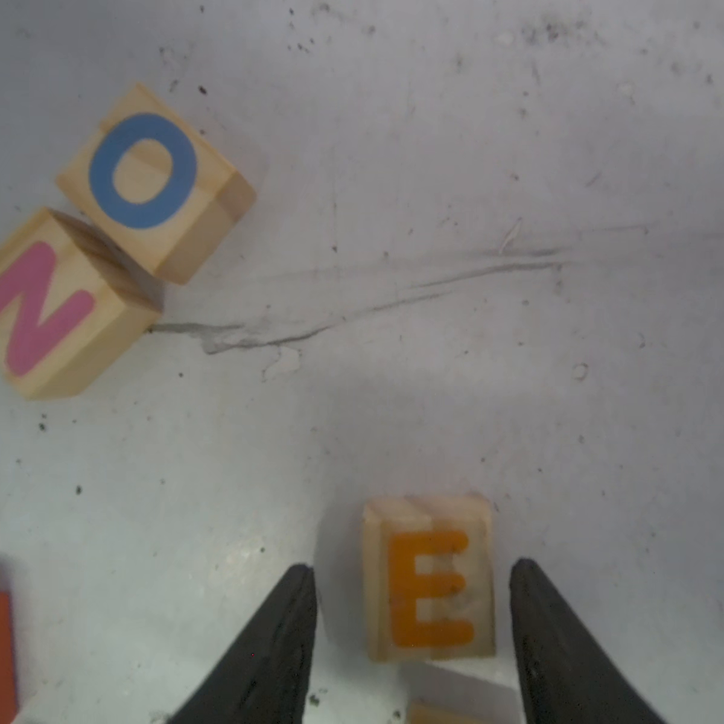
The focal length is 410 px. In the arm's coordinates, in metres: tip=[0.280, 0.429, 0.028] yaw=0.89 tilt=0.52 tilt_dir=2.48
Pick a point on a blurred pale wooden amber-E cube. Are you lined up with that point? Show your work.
Blurred pale wooden amber-E cube: pixel (429, 580)
Going straight down, the gripper lands at: (411, 587)
Offset right in the picture ≈ 0.004 m
Offset up in the picture ≈ 0.003 m
Picture right, in the arm's axes = (cos(yaw), sin(yaw)) = (cos(0.89), sin(0.89)) = (0.629, 0.777)
Picture up, in the arm's axes = (-sin(yaw), cos(yaw)) = (-0.777, 0.629)
Move = offset right × picture right + offset up × picture up = 0.004 × (0.629, 0.777) + 0.003 × (-0.777, 0.629) = (0.000, 0.005) m
New position = tip + move = (0.280, 0.429) + (0.000, 0.005) = (0.280, 0.434) m
Length of the move = √(0.000² + 0.005²) = 0.005 m
Lined up (within 0.02 m)? 0.005 < 0.02, so yes
